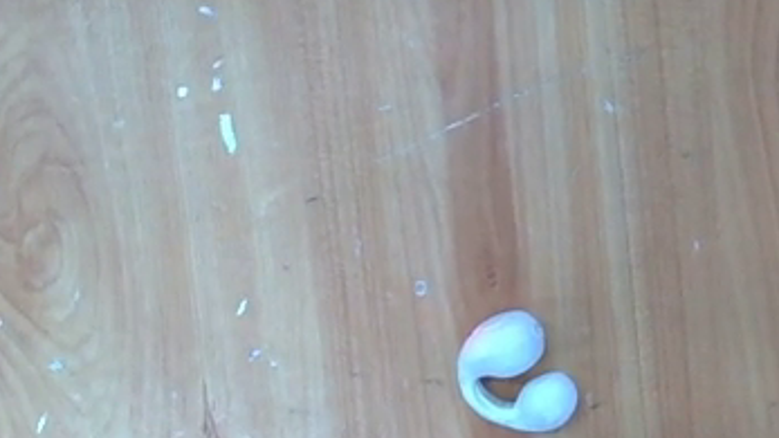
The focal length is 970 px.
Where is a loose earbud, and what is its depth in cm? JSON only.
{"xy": [503, 342], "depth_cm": 20.5}
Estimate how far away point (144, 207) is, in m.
0.21
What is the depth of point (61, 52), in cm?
21.1
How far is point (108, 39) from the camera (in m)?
0.21
